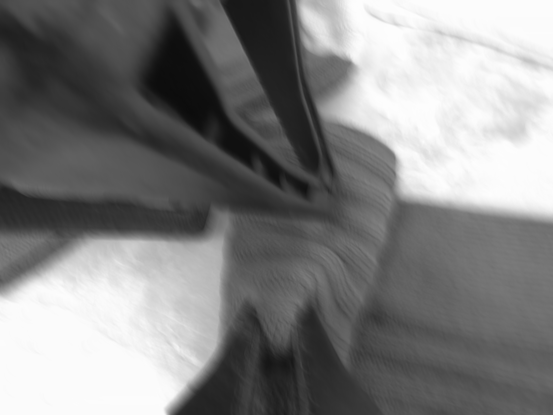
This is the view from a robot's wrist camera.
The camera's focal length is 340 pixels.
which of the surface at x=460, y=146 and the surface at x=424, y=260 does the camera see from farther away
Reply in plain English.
Ranking the surface at x=460, y=146 and the surface at x=424, y=260 by depth, the farther comes out as the surface at x=460, y=146.
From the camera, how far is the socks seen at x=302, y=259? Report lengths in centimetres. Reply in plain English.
Looking through the camera, the socks seen at x=302, y=259 are about 9 cm away.
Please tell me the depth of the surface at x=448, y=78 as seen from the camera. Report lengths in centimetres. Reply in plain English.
The distance between the camera and the surface at x=448, y=78 comes out to 17 cm.
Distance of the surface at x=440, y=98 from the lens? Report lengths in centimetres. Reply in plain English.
The surface at x=440, y=98 appears at a camera distance of 17 cm.
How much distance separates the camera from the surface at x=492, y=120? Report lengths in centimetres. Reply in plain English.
Relative to the camera, the surface at x=492, y=120 sits at a depth of 16 cm.
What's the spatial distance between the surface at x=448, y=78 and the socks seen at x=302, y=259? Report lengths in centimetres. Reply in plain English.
The 3D distance between the surface at x=448, y=78 and the socks seen at x=302, y=259 comes to 14 cm.
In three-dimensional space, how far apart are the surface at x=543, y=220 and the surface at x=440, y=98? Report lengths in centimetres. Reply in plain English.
As the crow flies, the surface at x=543, y=220 to the surface at x=440, y=98 is 7 cm.
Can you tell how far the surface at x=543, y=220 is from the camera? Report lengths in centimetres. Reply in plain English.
Relative to the camera, the surface at x=543, y=220 sits at a depth of 14 cm.
